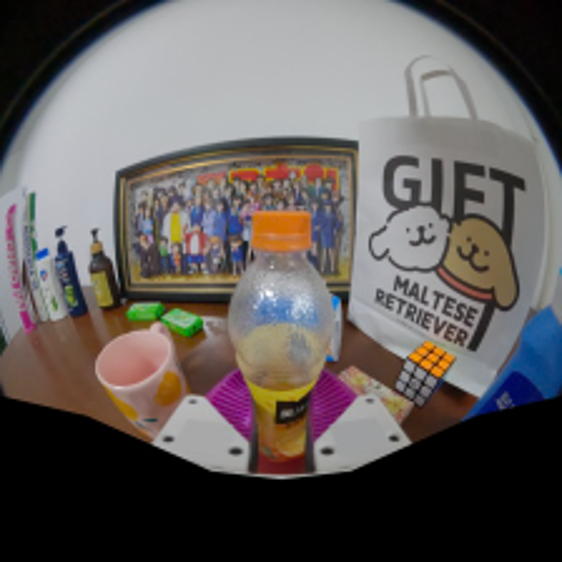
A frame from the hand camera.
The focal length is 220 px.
How far does the camera sit from the white paper gift bag at pixel (x=452, y=239)? [mm]

198

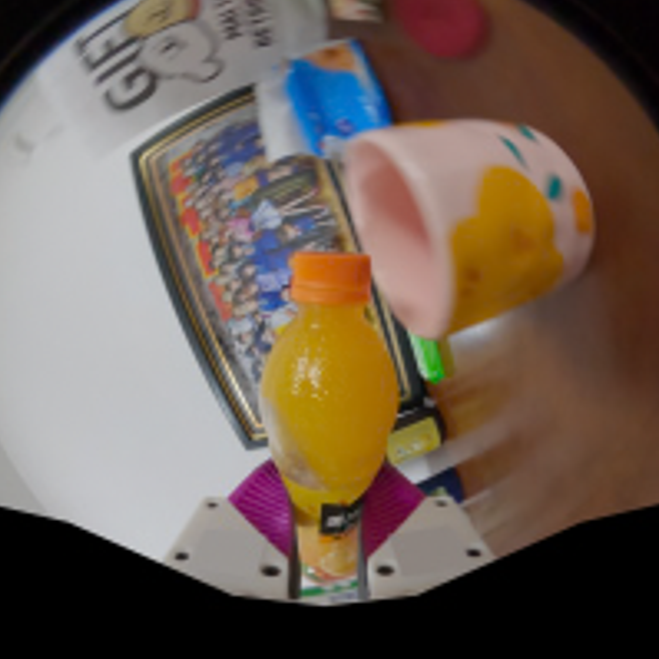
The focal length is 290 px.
How far does the camera sit from the point at (x=124, y=187)? [mm]

419

